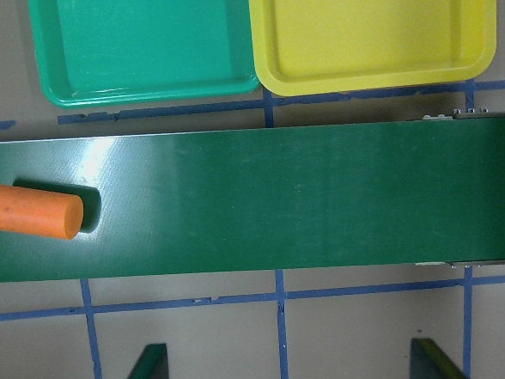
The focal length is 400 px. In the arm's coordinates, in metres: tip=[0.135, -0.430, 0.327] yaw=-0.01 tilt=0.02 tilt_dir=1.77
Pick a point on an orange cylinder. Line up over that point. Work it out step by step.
Orange cylinder: at (11, 208)
Going straight down, the gripper lands at: (270, 238)
Offset right in the image ≈ -0.257 m
Offset up in the image ≈ 0.039 m
Image right, in the arm's axes = (cos(yaw), sin(yaw)) = (cos(-0.01), sin(-0.01)) = (1.000, -0.010)
Image up, in the arm's axes = (-sin(yaw), cos(yaw)) = (0.010, 1.000)
Move = offset right * image right + offset up * image up = -0.257 * (1.000, -0.010) + 0.039 * (0.010, 1.000) = (-0.257, 0.042) m
New position = tip + move = (0.135, -0.430) + (-0.257, 0.042) = (-0.122, -0.388) m
Length of the move = sqrt((-0.257)^2 + 0.042^2) = 0.260 m
Lined up to begin with (within 0.02 m)? 0.260 >= 0.02, so no
